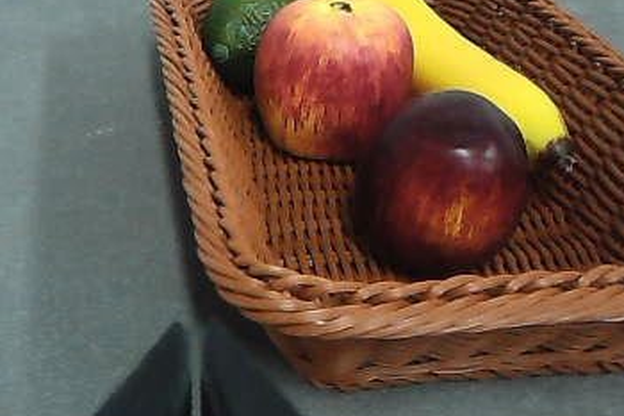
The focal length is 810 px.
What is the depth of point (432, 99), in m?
0.294
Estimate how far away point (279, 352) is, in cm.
28.5
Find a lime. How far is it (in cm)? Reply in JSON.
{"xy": [241, 11], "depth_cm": 39.9}
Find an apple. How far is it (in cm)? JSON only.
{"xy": [336, 50], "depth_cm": 33.2}
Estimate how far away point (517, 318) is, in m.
0.219
